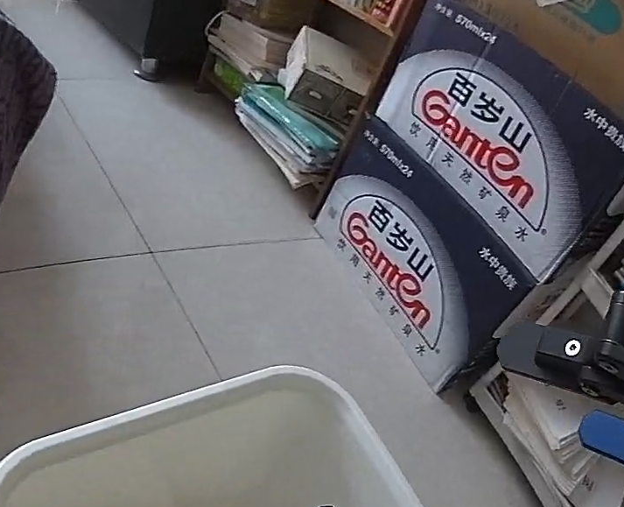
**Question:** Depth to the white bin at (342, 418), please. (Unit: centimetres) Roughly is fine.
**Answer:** 31 cm.

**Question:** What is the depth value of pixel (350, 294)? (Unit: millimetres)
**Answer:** 867 mm.

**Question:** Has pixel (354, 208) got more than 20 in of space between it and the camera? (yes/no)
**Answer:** Yes.

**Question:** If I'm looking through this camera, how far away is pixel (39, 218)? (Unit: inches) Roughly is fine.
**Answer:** 28 in.

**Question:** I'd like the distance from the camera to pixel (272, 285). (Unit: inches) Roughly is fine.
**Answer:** 31 in.

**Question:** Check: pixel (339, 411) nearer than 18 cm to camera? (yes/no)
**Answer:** No.

